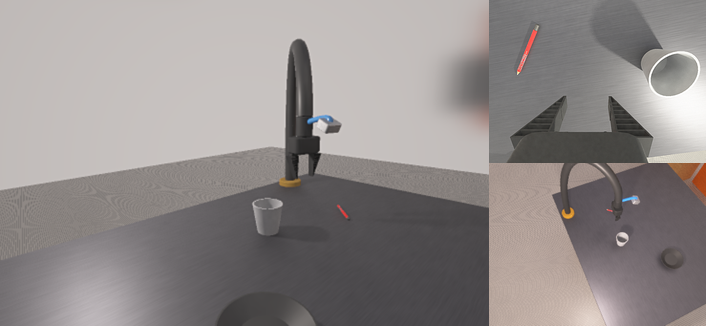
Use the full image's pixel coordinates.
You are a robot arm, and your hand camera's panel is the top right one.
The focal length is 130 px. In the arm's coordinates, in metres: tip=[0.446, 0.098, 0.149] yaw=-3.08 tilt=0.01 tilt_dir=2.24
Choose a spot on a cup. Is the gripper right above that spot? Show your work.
Cup: pixel (670, 71)
Going straight down, the gripper lands at: (590, 68)
Gap right in the picture ~ 0.156 m
Gap up in the picture ~ 0.003 m
Picture right, in the arm's axes = (cos(yaw), sin(yaw)) = (cos(-3.08), sin(-3.08)) = (-0.998, -0.062)
Picture up, in the arm's axes = (-sin(yaw), cos(yaw)) = (0.062, -0.998)
Move = gap right * picture right + gap up * picture up = 0.156 * (-0.998, -0.062) + 0.003 * (0.062, -0.998) = (-0.156, -0.013) m
Goal = tip + move = (0.446, 0.098) + (-0.156, -0.013) = (0.290, 0.085) m
Distance to move = sqrt((-0.156)**2 + (-0.013)**2) = 0.157 m
Lined up (within 0.02 m)? 0.157 >= 0.02, so no
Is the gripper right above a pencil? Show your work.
Pencil: pixel (528, 48)
Going straight down, the gripper lands at: (590, 68)
Gap right in the picture ~ -0.120 m
Gap up in the picture ~ 0.042 m
Picture right, in the arm's axes = (cos(yaw), sin(yaw)) = (cos(-3.08), sin(-3.08)) = (-0.998, -0.062)
Picture up, in the arm's axes = (-sin(yaw), cos(yaw)) = (0.062, -0.998)
Move = gap right * picture right + gap up * picture up = -0.120 * (-0.998, -0.062) + 0.042 * (0.062, -0.998) = (0.122, -0.034) m
Goal = tip + move = (0.446, 0.098) + (0.122, -0.034) = (0.568, 0.064) m
Distance to move = sqrt(0.122**2 + (-0.034)**2) = 0.127 m
Lined up (within 0.02 m)? 0.127 >= 0.02, so no
